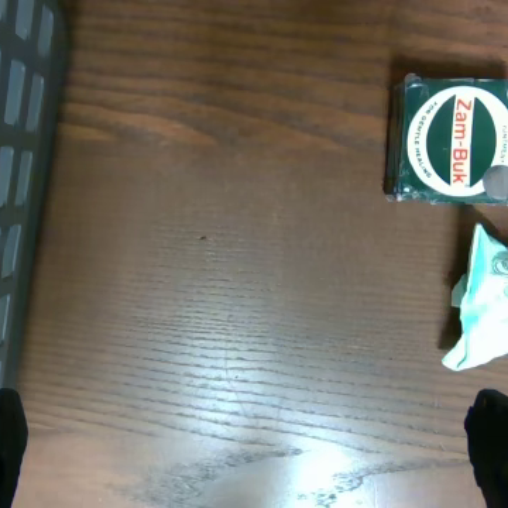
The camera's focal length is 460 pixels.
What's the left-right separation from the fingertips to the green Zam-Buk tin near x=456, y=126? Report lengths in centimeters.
Should be 11.0 centimeters to the right.
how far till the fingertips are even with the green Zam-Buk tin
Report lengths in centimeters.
About 16.7 centimeters, forward only.
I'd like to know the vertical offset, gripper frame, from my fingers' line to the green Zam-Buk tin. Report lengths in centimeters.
That's 2.9 centimeters up, gripper frame.
